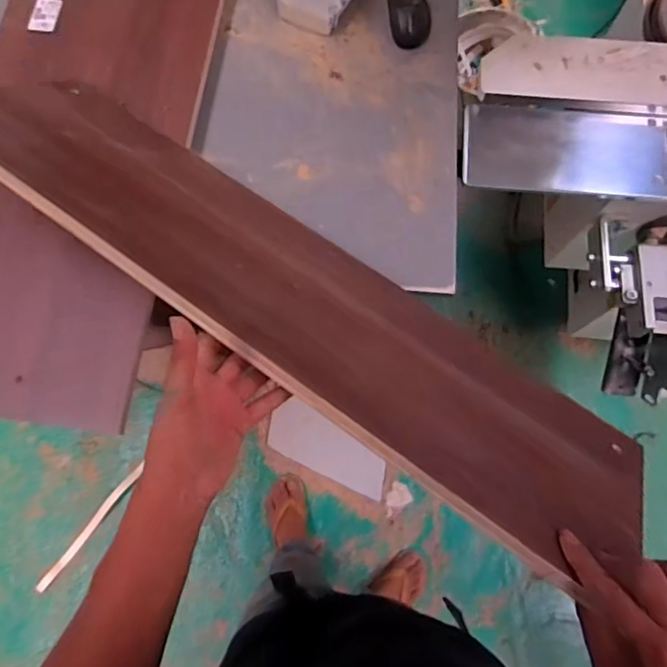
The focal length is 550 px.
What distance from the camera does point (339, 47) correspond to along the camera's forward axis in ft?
2.780

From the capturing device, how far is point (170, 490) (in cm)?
44.2

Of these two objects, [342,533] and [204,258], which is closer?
[204,258]

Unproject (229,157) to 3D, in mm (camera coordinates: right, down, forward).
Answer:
(-156, -261, 800)

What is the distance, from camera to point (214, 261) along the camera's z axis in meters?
0.570

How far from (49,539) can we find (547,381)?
1.529 meters

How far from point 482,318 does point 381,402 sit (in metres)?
1.189

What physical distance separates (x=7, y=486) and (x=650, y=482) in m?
1.787

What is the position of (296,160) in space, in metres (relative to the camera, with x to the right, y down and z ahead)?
(-0.057, -0.258, 0.809)

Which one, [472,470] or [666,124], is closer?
[472,470]

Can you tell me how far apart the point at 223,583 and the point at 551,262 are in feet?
3.838

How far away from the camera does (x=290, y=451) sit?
1581mm

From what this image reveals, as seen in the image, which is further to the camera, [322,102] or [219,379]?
[322,102]

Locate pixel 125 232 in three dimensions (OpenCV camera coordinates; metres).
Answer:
(-0.218, -0.106, 0.561)

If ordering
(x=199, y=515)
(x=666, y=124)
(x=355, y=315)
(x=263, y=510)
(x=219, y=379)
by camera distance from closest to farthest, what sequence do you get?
(x=199, y=515)
(x=219, y=379)
(x=355, y=315)
(x=666, y=124)
(x=263, y=510)

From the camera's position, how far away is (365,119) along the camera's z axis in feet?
2.671

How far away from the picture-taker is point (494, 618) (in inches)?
57.02

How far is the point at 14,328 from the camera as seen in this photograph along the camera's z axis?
701mm

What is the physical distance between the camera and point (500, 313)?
5.435 ft

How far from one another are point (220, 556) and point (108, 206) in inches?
47.11

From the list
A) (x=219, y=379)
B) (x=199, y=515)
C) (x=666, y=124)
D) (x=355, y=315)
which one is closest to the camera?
(x=199, y=515)

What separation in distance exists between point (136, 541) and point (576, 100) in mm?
817

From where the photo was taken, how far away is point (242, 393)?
54.0 cm
